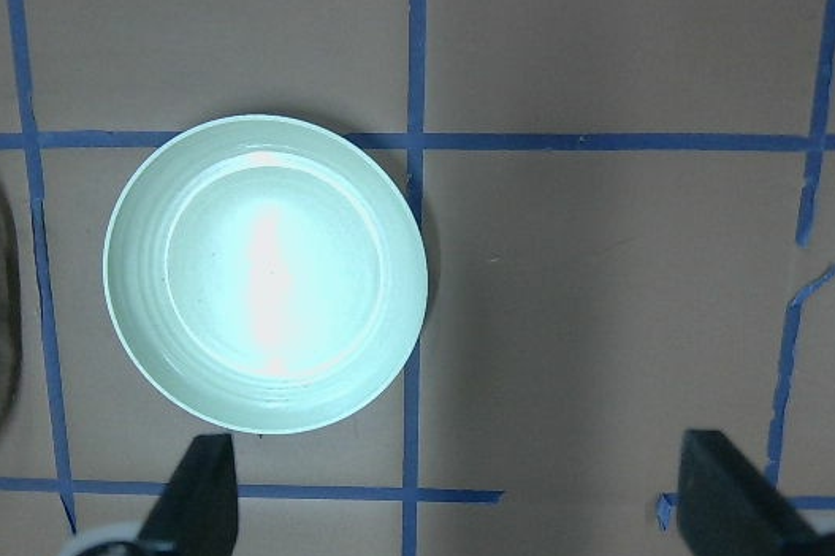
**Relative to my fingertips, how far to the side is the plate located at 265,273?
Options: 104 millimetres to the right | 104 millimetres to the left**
104 millimetres to the left

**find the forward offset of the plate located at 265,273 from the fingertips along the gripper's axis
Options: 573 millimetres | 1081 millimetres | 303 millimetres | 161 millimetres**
303 millimetres

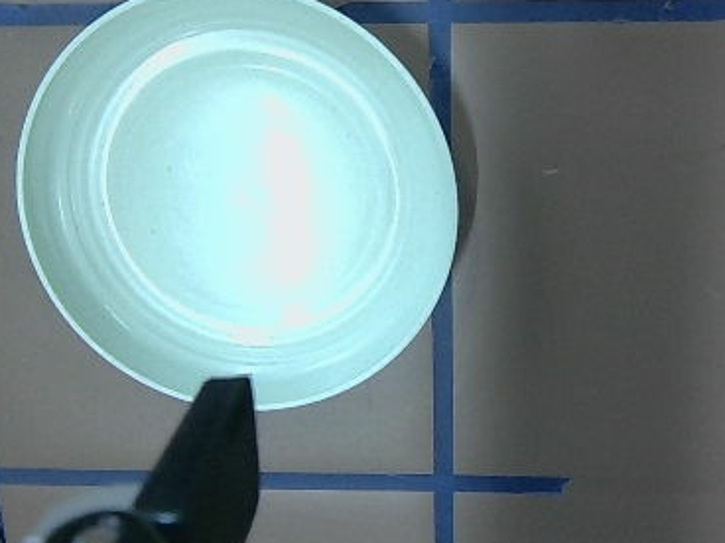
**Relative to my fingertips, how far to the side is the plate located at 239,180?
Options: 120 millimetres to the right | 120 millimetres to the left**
120 millimetres to the left

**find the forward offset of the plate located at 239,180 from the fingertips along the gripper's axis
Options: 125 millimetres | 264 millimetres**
264 millimetres

